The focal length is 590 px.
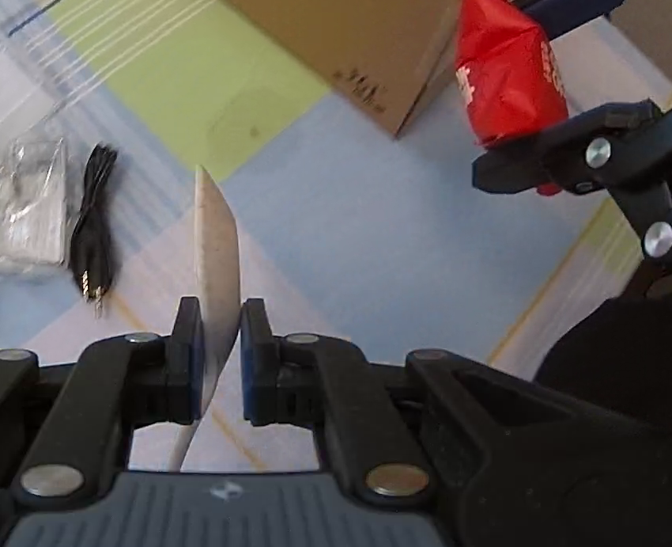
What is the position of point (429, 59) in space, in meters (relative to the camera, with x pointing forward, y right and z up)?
(0.258, 0.046, 0.096)

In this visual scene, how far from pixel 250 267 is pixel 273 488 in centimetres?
24.8

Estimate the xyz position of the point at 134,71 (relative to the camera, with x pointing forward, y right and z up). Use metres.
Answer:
(0.323, -0.120, 0.120)

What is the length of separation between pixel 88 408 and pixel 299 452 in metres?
0.223

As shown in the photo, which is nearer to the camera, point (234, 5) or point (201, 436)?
point (201, 436)

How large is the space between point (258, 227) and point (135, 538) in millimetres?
266

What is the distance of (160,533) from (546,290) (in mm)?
313

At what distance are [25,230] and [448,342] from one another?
231mm

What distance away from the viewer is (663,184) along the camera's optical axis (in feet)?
0.381

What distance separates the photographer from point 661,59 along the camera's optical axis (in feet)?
2.782

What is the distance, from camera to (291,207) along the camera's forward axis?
1.046ft

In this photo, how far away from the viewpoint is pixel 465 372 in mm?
102

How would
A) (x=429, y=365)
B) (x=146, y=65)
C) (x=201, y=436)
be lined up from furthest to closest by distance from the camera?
(x=146, y=65) > (x=201, y=436) > (x=429, y=365)

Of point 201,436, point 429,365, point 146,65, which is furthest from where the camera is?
point 146,65

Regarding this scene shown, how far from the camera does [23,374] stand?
0.290 feet

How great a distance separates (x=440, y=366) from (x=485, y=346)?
0.226m

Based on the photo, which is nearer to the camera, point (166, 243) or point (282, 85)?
point (166, 243)

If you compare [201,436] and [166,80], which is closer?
[201,436]

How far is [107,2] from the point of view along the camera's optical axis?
330 millimetres

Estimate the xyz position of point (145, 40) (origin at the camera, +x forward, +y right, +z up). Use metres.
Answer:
(0.329, -0.115, 0.142)

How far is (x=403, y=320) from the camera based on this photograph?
31.5 centimetres

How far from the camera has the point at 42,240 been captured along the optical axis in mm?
270

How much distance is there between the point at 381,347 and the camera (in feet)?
1.014
